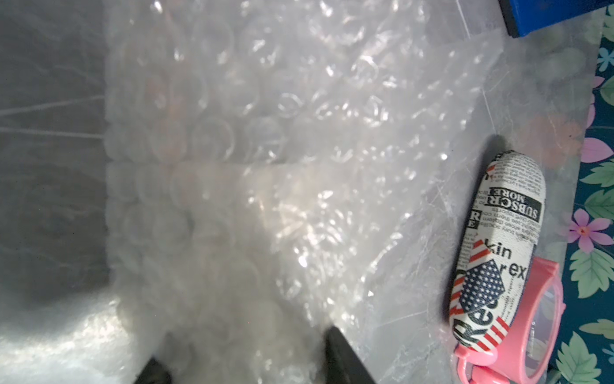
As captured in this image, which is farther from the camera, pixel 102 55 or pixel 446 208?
pixel 446 208

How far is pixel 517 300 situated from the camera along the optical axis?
27.0 centimetres

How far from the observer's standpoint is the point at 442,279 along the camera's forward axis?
26.2 centimetres

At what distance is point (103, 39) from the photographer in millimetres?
84

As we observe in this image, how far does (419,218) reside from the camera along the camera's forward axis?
22.7 cm

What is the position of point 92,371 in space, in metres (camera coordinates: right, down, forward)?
(-0.079, 0.062, 0.101)

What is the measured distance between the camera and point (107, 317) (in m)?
0.10

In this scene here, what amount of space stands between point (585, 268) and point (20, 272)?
2.327 feet

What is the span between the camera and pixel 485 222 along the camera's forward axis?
10.56 inches

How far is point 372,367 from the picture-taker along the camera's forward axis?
21.6 cm

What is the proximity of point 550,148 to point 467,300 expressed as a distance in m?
0.21

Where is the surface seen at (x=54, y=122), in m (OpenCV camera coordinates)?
(-0.080, -0.020, 0.080)

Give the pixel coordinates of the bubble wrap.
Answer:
(237, 114)

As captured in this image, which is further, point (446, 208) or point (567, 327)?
point (567, 327)

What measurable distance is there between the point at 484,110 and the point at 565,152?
0.756 feet

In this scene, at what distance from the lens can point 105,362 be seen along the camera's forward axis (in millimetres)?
103

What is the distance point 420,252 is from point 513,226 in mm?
87

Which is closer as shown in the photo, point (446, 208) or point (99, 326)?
point (99, 326)
